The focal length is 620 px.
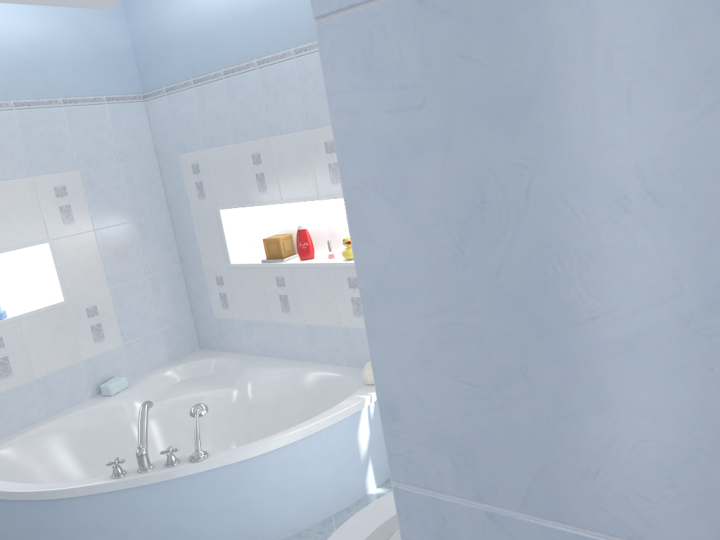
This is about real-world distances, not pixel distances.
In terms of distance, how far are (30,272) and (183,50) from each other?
1.45 m

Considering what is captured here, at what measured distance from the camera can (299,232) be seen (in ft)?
10.8

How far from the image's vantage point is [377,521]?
1253 millimetres

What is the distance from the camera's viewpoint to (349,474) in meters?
2.79

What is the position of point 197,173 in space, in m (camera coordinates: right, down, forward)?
(-0.93, -0.55, 3.57)

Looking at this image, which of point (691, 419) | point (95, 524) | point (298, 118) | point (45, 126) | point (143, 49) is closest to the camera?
point (691, 419)

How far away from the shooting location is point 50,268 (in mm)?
3294

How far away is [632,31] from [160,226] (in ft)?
12.2

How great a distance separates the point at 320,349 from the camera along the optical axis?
10.9 feet

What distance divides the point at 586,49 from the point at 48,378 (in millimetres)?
3466

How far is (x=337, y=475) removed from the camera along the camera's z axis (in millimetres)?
2752

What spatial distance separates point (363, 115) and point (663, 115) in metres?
0.18

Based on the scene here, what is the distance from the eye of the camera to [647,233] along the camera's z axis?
1.04ft

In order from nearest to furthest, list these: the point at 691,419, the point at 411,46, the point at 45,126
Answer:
the point at 691,419
the point at 411,46
the point at 45,126

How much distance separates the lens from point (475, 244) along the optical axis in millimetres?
376

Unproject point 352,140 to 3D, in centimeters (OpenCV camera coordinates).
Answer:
(0, -9, 41)

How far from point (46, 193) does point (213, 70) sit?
1074mm

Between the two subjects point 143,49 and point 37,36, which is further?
point 143,49

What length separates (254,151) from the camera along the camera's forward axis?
324 cm

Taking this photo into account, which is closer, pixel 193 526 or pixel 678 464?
pixel 678 464

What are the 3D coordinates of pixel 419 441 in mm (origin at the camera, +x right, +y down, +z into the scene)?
(42, 122, 444)

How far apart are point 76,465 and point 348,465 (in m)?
1.45
